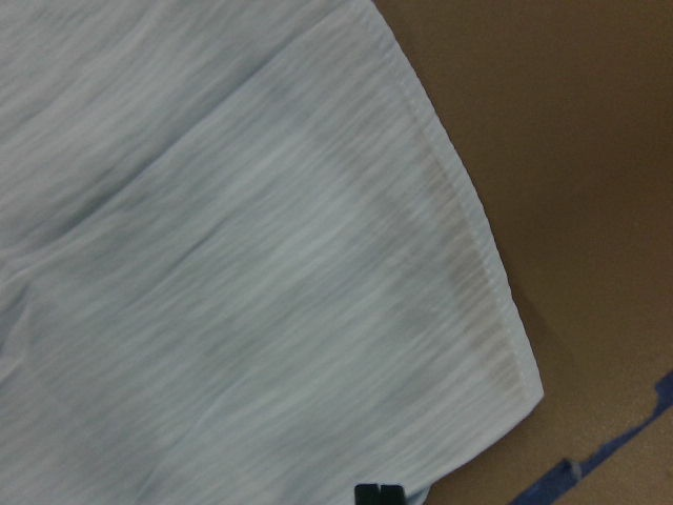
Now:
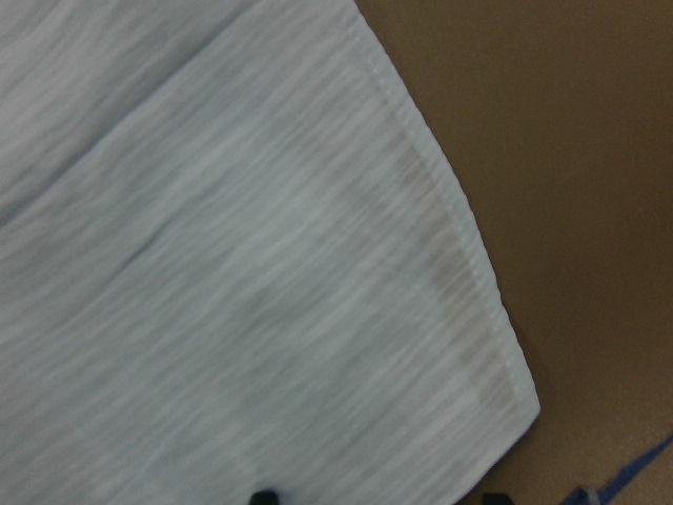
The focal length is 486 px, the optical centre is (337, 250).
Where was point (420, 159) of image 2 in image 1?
[443, 171]
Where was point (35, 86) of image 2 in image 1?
[116, 98]
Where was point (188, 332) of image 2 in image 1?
[240, 312]
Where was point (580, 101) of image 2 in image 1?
[588, 124]
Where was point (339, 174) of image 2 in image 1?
[372, 182]
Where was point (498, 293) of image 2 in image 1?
[509, 289]
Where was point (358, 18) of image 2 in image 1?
[393, 44]
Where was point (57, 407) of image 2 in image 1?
[131, 369]
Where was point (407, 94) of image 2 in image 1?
[434, 113]
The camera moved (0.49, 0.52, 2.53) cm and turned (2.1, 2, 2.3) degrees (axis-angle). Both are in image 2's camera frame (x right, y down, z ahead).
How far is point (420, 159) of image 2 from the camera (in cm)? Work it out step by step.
Same point in image 1: (443, 171)
Lens distortion: small
Corrected for the turn = (443, 171) rotated by (-2.1, -2, -2.3) degrees = (422, 186)
Disparity in y = 186 - 159 = 27 px
Pixels from centre = 186 - 250 = -64 px
Depth = (focal length * move down - pixels from centre * move ahead) / disparity = (486 * 0.52 - (-64) * 2.53) / 27 = (252.72 - (-161.92)) / 27 = 414.64 / 27 = 15.4 cm
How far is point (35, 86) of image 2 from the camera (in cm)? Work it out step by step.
Same point in image 1: (116, 98)
Lens distortion: small
Corrected for the turn = (116, 98) rotated by (-2.1, -2, -2.3) degrees = (92, 124)
Disparity in x = 92 - 35 = 57 px
Pixels from centre = 92 - 337 = -245 px
Depth = (focal length * move right - pixels from centre * move ahead) / disparity = (486 * 0.49 - (-245) * 2.53) / 57 = (238.14 - (-619.85)) / 57 = 857.99 / 57 = 15.1 cm
